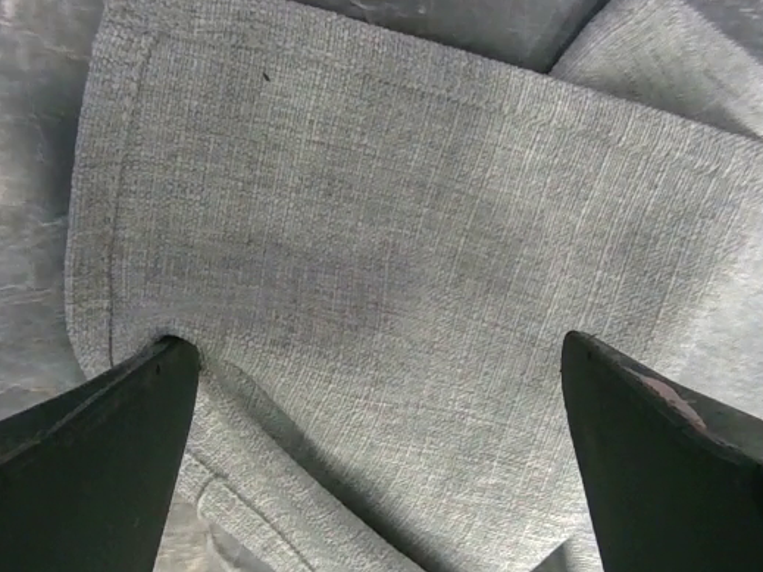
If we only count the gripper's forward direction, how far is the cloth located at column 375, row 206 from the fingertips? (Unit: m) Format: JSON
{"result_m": 0.024}

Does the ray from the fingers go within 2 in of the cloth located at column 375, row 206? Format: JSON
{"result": true}

